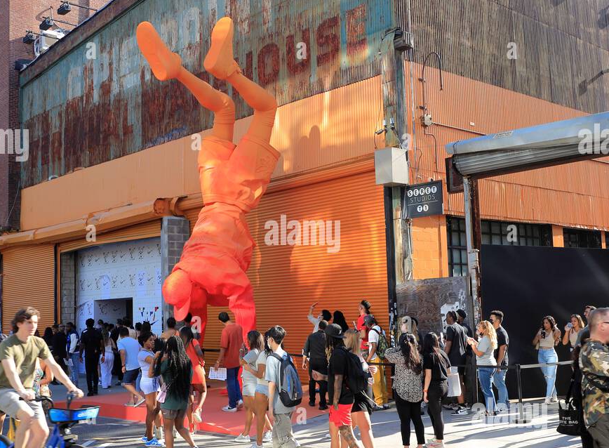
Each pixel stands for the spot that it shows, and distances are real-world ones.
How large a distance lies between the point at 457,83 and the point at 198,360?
9.27 metres

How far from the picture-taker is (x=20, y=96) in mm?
30063

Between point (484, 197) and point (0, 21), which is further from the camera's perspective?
point (0, 21)

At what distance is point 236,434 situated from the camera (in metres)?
11.2

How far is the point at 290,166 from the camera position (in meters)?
17.8

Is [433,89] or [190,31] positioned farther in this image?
[190,31]

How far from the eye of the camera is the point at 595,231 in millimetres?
20644

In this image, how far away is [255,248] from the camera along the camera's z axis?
737 inches

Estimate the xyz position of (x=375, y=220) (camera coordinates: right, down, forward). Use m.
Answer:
(1.56, -0.06, 15.73)

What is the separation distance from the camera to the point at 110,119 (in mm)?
24871

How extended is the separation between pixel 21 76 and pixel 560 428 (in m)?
29.1

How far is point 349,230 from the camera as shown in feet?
53.6

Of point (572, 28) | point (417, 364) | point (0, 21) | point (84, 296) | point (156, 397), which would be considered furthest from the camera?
point (0, 21)

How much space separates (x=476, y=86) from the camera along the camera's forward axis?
684 inches

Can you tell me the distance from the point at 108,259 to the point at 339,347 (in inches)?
713

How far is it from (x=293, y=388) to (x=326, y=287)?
858 cm

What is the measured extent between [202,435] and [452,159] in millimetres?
7421

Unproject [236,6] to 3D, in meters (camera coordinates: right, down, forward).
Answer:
(-1.88, -5.99, 19.94)

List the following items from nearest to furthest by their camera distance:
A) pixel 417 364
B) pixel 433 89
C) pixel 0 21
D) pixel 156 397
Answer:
pixel 417 364 < pixel 156 397 < pixel 433 89 < pixel 0 21

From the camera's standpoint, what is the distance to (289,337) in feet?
57.2

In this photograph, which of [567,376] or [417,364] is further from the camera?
[567,376]

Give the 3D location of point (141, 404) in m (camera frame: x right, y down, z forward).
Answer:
(-3.21, 3.55, 13.71)

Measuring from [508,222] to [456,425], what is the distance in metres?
7.83
